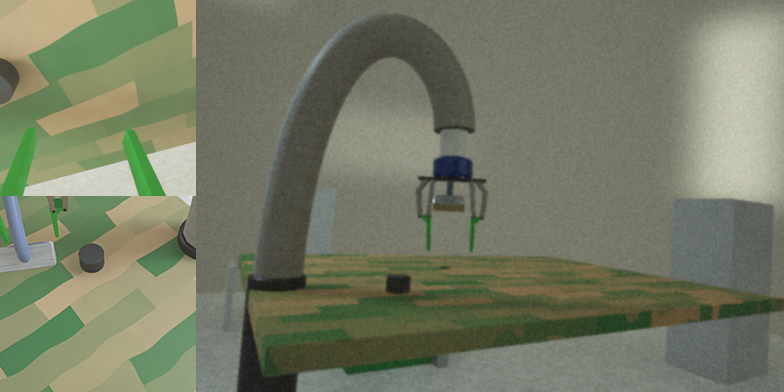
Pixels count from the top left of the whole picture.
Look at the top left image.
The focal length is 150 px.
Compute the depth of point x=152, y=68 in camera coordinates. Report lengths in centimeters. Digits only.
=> 18.1
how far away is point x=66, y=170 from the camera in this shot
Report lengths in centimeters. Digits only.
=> 29.8
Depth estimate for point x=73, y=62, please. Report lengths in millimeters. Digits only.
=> 160
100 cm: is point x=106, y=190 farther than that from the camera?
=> Yes
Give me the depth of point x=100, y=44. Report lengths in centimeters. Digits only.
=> 15.4
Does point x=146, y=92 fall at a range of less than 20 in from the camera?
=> Yes
